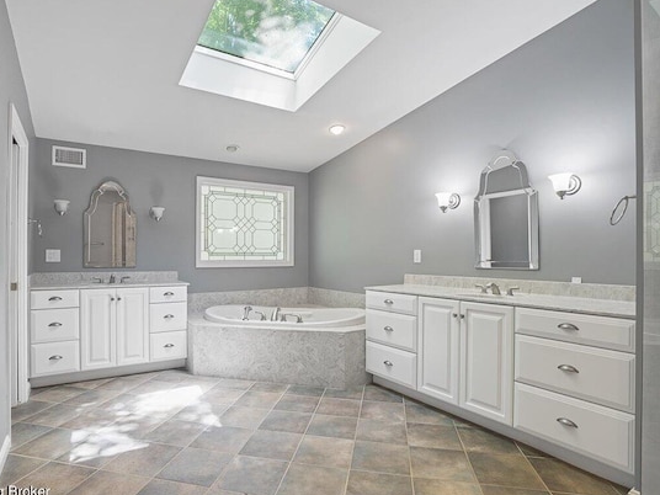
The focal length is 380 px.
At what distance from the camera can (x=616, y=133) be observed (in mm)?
2400

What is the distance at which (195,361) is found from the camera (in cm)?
346

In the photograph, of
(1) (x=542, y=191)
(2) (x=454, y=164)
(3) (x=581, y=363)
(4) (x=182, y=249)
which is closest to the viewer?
(3) (x=581, y=363)

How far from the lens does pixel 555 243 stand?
2.69 meters

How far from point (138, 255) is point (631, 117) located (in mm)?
4139

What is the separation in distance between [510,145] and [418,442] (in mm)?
2177

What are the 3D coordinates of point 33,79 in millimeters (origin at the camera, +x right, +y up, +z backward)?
(-2159, 1223, -2685)

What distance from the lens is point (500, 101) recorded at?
3.02 m

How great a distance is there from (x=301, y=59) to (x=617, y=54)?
2.20 m

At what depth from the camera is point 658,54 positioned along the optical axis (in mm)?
1285

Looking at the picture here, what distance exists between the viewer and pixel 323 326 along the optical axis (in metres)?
3.38

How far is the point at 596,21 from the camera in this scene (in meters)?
2.48

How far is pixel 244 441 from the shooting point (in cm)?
222

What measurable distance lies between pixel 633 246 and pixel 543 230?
1.74ft

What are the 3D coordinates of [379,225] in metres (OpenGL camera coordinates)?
(0.51, 0.22, -4.05)

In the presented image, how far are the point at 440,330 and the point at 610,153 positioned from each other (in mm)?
1493

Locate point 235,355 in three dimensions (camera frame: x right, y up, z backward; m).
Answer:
(-0.85, -0.96, -3.38)

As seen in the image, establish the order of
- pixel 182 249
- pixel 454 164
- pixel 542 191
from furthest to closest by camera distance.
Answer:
pixel 182 249, pixel 454 164, pixel 542 191

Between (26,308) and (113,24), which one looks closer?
(113,24)

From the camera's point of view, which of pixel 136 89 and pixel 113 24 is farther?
pixel 136 89

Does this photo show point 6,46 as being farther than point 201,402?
No

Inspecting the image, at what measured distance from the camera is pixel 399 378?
9.89 feet

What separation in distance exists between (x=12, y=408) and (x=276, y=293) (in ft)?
9.10
